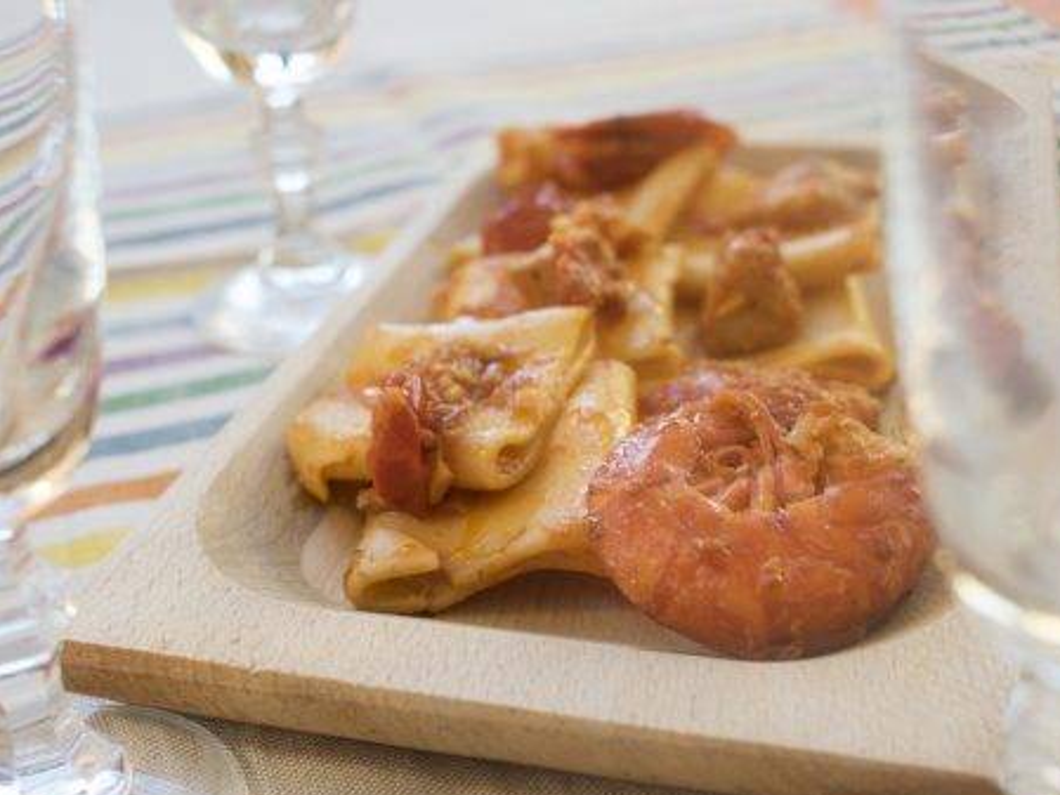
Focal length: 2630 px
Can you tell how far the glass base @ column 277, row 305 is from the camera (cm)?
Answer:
Around 77.2 centimeters.
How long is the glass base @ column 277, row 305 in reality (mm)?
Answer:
Somewhere around 51 millimeters.
